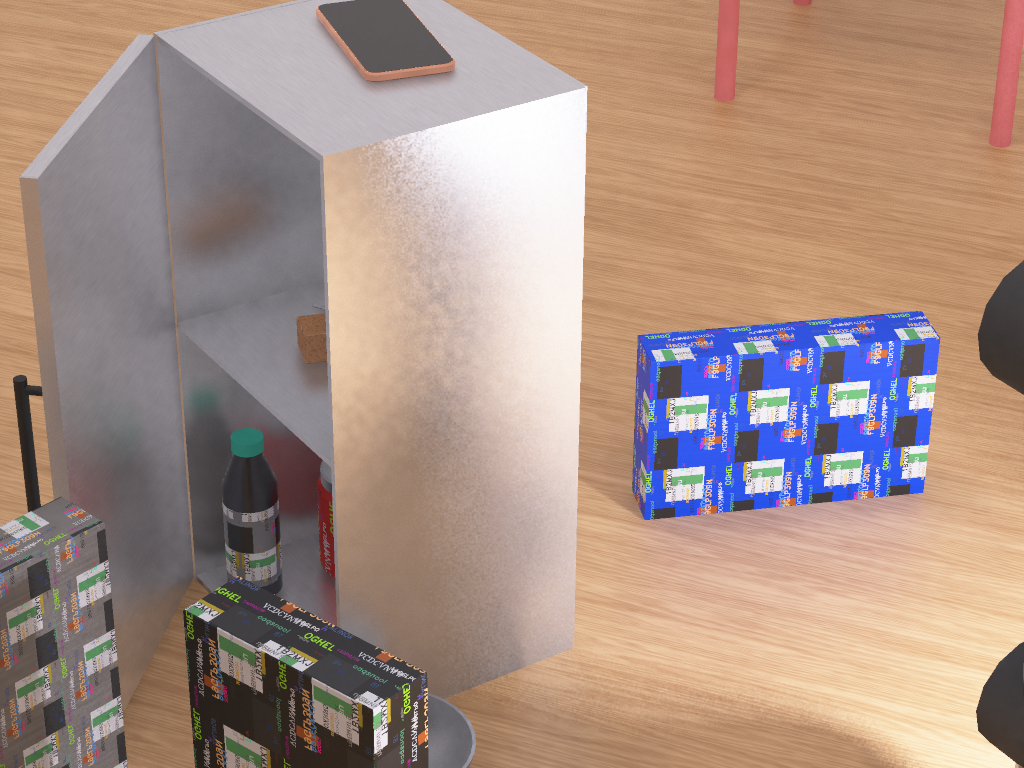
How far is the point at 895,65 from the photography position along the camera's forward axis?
11.192ft

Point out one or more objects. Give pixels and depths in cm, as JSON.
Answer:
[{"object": "phone", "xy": [384, 39], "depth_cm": 201.0}]

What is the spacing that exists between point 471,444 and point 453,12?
373 mm

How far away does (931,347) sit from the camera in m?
2.371

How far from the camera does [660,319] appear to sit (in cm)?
277.0

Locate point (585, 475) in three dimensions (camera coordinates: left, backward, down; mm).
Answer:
(-75, -2484, 94)

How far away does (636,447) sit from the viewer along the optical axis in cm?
241.9

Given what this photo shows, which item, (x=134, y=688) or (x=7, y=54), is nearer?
(x=134, y=688)

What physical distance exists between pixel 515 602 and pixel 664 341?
339mm

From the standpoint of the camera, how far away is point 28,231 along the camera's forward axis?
5.978 ft

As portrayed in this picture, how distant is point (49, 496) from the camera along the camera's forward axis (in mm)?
2443

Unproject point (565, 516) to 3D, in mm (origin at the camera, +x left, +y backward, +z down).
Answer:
(-47, -2148, 118)

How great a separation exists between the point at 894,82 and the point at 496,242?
5.012ft

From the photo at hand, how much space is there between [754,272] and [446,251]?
99.1 cm

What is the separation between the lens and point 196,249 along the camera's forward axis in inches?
84.76

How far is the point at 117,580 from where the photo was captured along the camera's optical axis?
208.4 cm

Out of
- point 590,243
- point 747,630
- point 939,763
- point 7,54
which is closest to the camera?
point 939,763

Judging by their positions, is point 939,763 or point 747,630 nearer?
point 939,763
